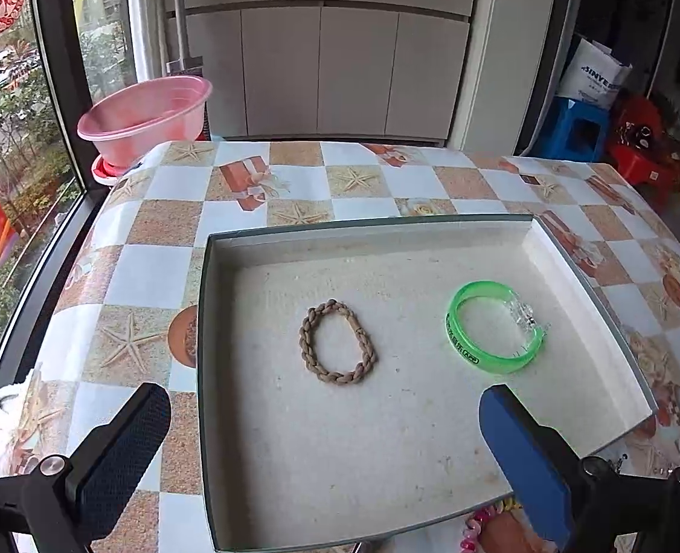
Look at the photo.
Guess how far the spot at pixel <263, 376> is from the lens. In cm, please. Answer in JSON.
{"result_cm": 22.3}
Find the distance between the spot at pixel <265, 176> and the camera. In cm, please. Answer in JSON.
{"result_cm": 38.2}
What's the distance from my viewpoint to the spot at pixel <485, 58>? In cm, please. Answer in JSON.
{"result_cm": 114.3}
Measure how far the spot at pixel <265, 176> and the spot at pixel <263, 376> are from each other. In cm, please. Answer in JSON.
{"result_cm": 23.4}
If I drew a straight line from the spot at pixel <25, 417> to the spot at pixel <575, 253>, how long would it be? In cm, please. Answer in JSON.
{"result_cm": 50.8}
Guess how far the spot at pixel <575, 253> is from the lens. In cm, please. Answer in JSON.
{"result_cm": 33.8}
